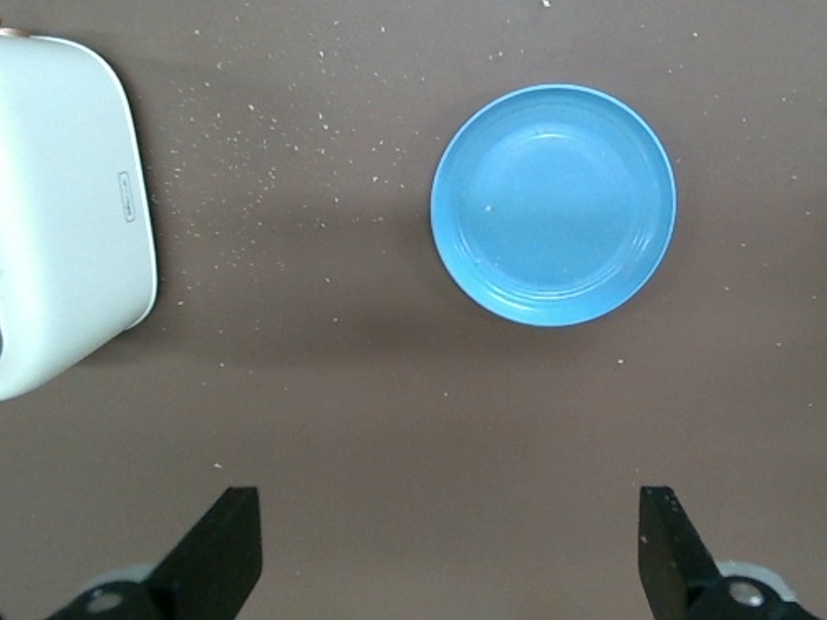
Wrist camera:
Input: Which lateral direction increases the gripper's distance from the toaster?
Output: right
Input: Holding the camera still, in which sideways direction must the blue plate at [556, 183] be moved to be centred in the image?
Output: left
